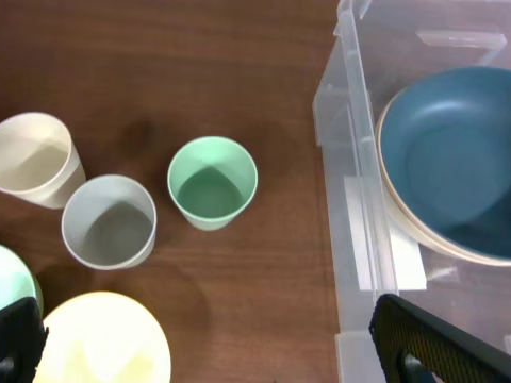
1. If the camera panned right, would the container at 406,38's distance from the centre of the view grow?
No
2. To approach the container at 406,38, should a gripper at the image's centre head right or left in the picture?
Right
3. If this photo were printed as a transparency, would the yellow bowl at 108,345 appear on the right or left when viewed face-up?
Left
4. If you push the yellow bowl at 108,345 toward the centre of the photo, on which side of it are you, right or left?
Left
